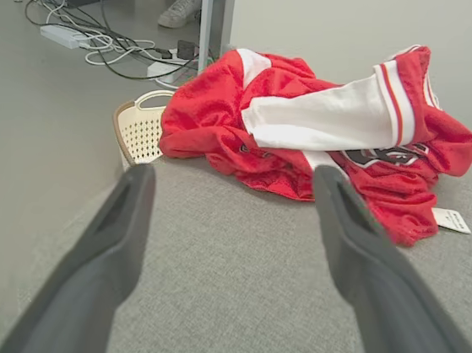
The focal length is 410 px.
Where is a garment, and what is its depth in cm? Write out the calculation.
Position in the image: (271, 120)
Endpoints: (207, 68), (468, 166)
Size in the image = sqrt((468 - 207)^2 + (166 - 68)^2) = 279 px
True size ≈ 24.1 cm
Distance from the camera = focal length * true size / size in the image = 410 * 24.1 / 279 = 35.4 cm
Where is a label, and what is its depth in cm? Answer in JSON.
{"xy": [447, 217], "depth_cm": 33.7}
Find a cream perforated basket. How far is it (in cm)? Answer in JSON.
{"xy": [136, 120], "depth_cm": 88.1}
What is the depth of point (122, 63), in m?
1.53
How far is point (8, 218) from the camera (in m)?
0.80
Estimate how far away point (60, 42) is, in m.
1.67
